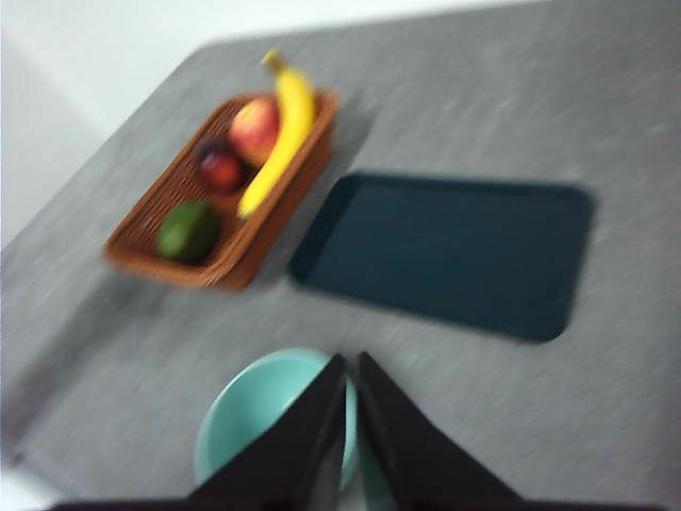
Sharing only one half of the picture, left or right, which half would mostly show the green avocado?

left

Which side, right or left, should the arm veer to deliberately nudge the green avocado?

left

